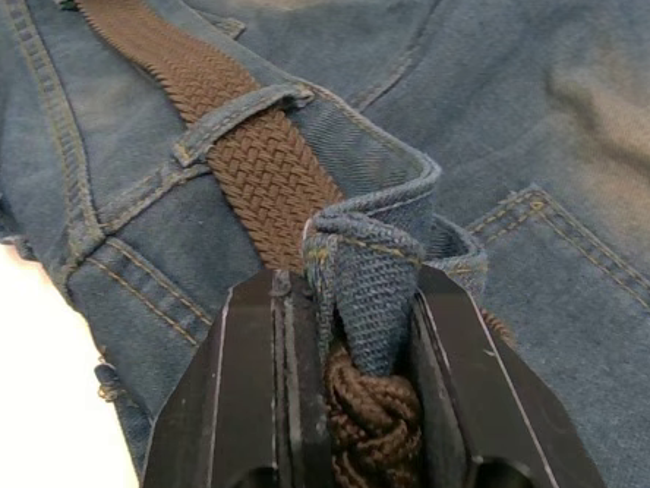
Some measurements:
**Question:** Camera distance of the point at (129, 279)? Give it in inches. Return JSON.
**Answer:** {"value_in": 5.1}

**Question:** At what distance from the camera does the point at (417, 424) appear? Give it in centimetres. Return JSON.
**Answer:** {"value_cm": 6.7}

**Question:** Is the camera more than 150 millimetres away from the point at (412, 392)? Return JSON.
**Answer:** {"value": false}

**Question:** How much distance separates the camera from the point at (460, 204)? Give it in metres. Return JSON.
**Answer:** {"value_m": 0.156}

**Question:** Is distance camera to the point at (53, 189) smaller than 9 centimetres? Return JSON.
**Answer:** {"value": false}

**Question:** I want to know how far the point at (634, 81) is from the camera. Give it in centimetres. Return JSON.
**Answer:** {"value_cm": 18.2}

